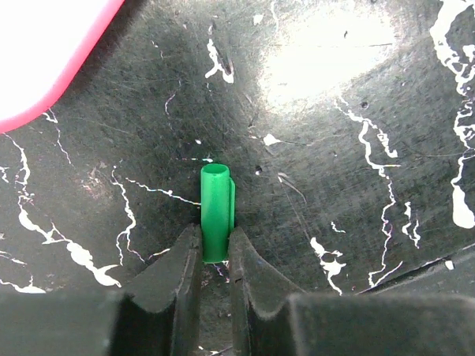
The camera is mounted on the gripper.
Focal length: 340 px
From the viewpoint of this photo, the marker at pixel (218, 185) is 130 mm away.
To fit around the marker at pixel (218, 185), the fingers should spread 14 mm.
